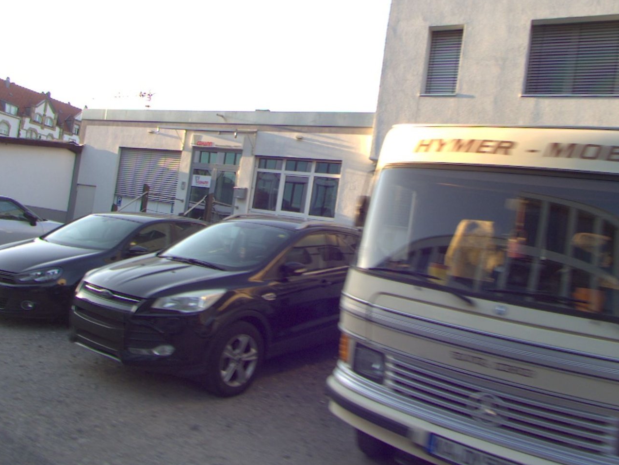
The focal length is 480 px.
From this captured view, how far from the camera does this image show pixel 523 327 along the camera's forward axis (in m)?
2.52

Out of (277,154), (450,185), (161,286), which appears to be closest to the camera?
(450,185)

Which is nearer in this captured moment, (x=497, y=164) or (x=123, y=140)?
(x=497, y=164)

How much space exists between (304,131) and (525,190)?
11.5 metres

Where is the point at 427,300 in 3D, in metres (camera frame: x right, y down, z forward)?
(0.69, 0.38, 2.81)

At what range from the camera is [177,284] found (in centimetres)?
421

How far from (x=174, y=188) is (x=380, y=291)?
1420cm

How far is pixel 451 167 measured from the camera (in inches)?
120

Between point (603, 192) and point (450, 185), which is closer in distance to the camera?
point (603, 192)

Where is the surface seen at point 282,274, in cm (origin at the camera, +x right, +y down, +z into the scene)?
(-28, 42, 491)

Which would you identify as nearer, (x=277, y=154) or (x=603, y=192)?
(x=603, y=192)

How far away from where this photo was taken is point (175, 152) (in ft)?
53.7

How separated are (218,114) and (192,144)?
1.35 m

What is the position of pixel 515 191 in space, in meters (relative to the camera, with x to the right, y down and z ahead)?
(1.31, -0.25, 3.04)

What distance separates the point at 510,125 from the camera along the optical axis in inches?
120

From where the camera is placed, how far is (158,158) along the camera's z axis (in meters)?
16.7

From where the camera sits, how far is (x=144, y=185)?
14.4 meters

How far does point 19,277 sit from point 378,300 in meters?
4.75

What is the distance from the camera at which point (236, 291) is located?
436 centimetres

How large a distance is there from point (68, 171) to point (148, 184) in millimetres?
3741

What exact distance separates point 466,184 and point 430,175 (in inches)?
11.0

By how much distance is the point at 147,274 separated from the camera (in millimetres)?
4384

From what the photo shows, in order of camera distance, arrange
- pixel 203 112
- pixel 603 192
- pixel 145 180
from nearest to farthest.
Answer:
pixel 603 192
pixel 203 112
pixel 145 180
